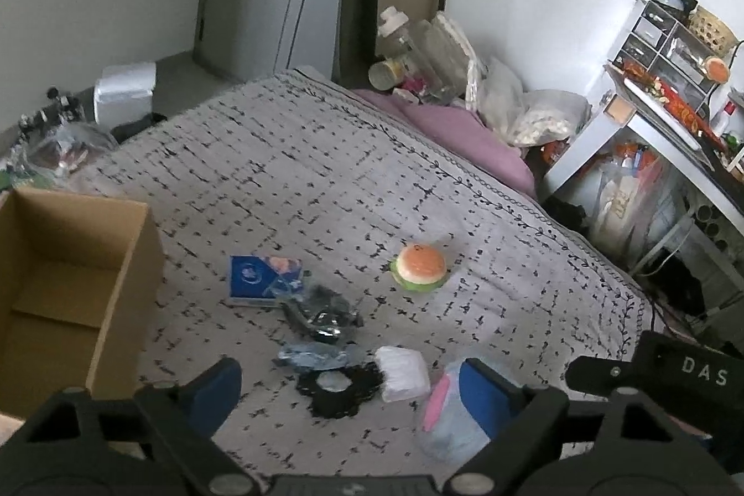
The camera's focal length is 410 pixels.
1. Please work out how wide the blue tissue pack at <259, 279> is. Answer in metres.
0.069 metres
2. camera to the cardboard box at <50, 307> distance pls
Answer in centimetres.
31.0 centimetres
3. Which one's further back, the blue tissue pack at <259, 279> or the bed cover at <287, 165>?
the bed cover
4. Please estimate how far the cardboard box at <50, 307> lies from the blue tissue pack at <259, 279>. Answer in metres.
0.209 metres
